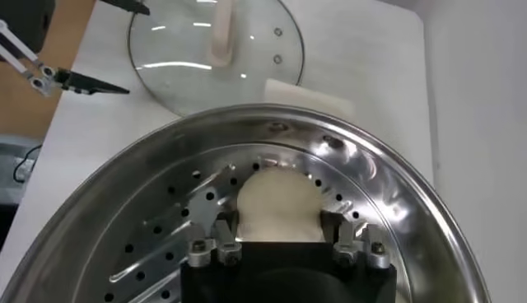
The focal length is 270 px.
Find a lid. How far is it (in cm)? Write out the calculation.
Location: (194, 86)
Endpoints: (131, 57), (303, 57)
Size in pixels = 303 - 131 = 172 px
Actual size: about 27.6 cm
Depth = focal length * actual size / size in pixels = 270 * 27.6 / 172 = 43.3 cm
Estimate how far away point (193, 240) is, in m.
0.154
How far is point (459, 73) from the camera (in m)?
0.451
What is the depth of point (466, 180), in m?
0.407
